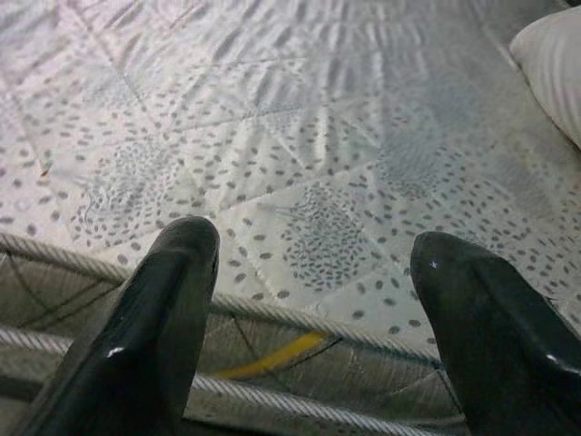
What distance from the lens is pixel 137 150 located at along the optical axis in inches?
11.78

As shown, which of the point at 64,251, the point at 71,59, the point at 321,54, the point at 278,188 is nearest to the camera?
the point at 64,251

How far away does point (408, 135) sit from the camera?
0.404 m

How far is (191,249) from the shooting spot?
0.257 feet

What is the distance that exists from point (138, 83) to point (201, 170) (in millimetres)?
135

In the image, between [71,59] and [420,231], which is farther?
[71,59]

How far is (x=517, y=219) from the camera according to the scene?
1.159 ft

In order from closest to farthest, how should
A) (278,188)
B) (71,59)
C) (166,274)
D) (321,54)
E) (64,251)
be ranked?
(166,274) → (64,251) → (278,188) → (71,59) → (321,54)

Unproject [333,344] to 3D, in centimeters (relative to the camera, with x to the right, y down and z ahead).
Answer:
(2.4, 8.0, 23.6)

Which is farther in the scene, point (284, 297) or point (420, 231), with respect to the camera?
point (420, 231)

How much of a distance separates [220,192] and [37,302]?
0.454ft

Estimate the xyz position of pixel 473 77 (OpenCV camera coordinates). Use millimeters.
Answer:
(271, -217, 563)

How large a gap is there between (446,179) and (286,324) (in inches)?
9.04

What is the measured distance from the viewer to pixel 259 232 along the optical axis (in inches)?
10.67

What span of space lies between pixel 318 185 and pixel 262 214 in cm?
6.2

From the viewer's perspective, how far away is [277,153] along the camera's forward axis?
1.095 feet

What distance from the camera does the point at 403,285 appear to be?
0.882 feet

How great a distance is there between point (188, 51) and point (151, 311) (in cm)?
42.5

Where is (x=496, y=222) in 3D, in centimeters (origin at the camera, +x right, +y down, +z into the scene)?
(18.5, 0.2, 34.1)

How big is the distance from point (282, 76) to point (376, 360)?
32.5cm

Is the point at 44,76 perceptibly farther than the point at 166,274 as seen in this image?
Yes

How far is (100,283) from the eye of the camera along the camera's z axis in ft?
0.743

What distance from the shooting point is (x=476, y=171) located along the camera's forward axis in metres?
0.391
